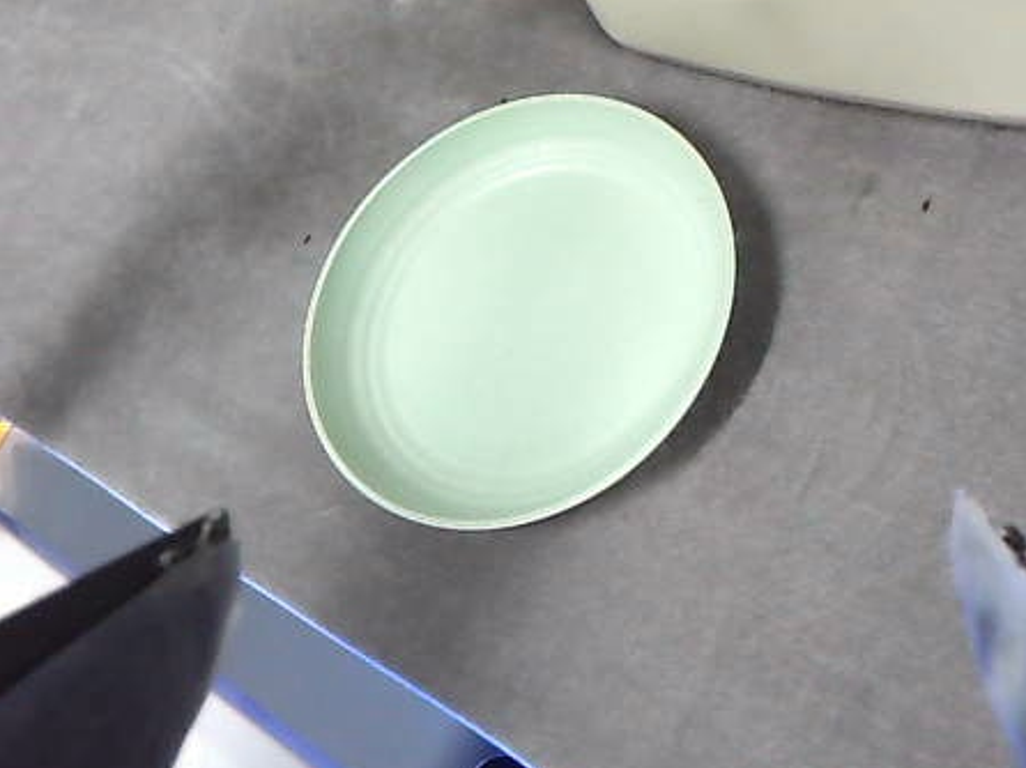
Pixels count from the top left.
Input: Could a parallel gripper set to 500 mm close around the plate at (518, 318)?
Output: Yes
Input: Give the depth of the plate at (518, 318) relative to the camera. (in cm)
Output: 44.9 cm
